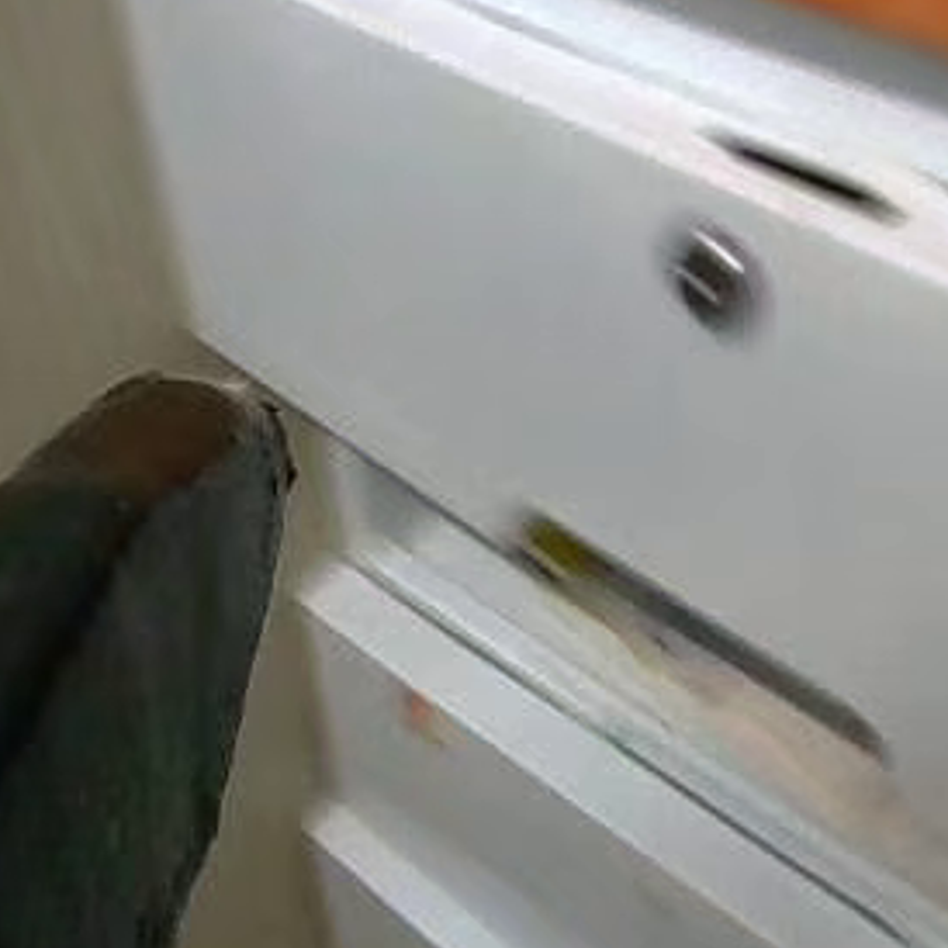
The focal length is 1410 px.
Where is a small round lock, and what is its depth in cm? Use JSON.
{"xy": [714, 278], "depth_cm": 26.1}
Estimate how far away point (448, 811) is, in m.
0.53
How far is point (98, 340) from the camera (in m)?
0.40
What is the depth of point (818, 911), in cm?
40.8
